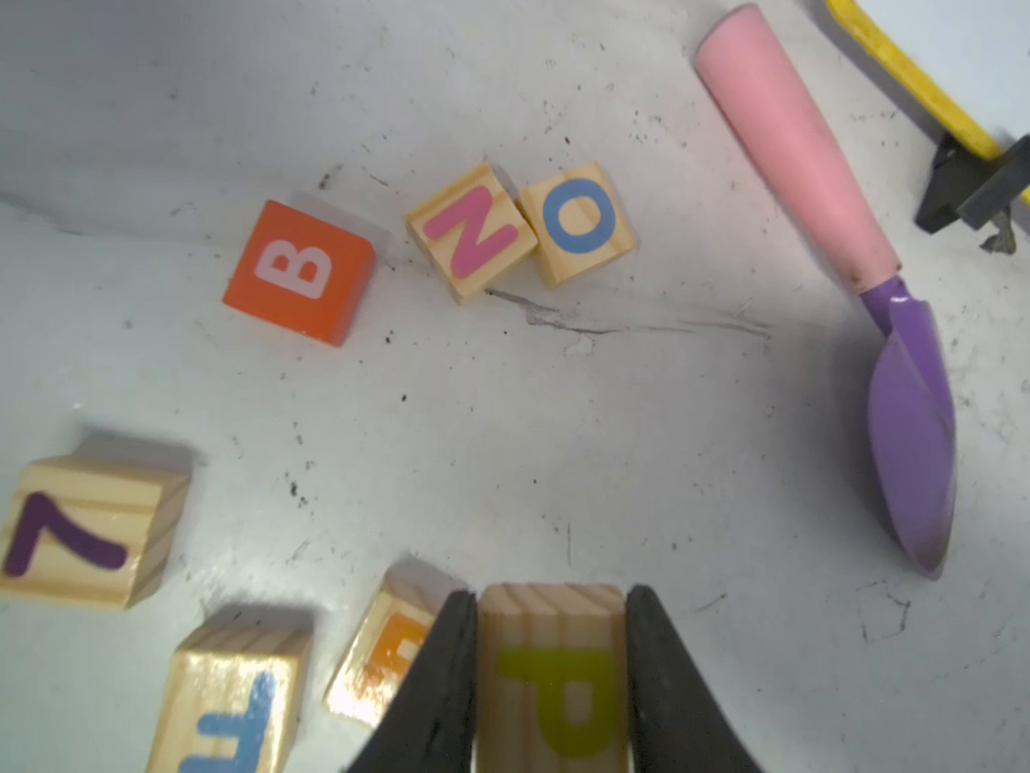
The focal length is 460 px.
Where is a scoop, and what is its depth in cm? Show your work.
Position in the image: (744, 67)
Endpoints: (736, 9), (952, 514)
Apparent size = √((952 - 736)² + (514 - 9)²) = 549 px
Actual size ≈ 18.9 cm
Depth = focal length · actual size / apparent size = 460 · 18.9 / 549 = 15.8 cm
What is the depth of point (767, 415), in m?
0.173
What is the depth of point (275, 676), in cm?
11.7
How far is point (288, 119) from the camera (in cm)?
14.4
